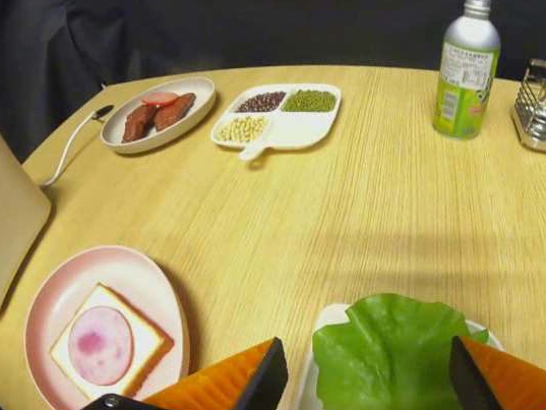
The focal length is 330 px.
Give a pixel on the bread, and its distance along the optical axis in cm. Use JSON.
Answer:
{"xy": [141, 334], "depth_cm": 22.6}

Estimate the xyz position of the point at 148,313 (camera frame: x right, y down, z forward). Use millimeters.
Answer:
(-110, 100, 254)

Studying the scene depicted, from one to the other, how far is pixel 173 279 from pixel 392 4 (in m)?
0.606

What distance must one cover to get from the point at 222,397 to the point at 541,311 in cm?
23.7

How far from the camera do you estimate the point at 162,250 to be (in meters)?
0.323

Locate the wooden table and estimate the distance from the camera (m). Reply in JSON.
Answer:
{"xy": [422, 217], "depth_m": 0.277}

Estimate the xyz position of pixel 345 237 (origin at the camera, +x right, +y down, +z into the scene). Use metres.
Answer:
(0.062, 0.033, 0.283)

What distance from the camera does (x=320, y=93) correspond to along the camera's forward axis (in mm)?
451

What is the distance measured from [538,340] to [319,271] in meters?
0.187

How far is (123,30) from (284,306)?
102.9cm

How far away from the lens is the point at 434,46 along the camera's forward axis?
20.11 inches

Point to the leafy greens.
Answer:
(385,387)

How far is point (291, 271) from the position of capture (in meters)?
0.272

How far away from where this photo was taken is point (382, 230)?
0.279 metres

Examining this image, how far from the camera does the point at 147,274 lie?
26.9 cm

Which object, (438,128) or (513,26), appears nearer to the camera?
(438,128)

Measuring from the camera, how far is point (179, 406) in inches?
3.49

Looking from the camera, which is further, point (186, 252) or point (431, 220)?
point (186, 252)

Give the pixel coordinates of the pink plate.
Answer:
(55, 309)

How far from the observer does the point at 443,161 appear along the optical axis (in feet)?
1.039
